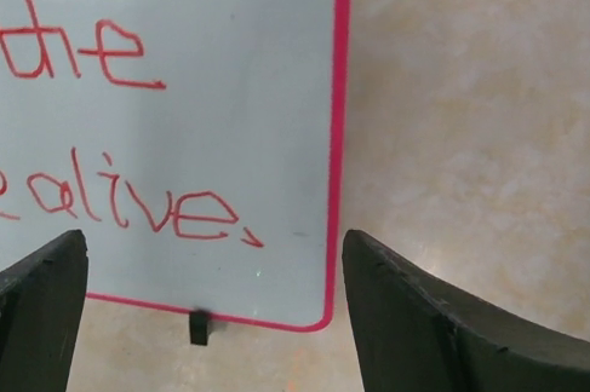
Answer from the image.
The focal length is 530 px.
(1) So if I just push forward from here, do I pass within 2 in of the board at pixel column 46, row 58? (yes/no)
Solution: No.
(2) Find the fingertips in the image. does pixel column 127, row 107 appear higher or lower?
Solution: Higher.
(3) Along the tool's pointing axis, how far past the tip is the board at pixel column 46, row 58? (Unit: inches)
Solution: 4.7 in.
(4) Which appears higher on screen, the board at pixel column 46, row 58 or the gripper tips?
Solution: The board at pixel column 46, row 58.
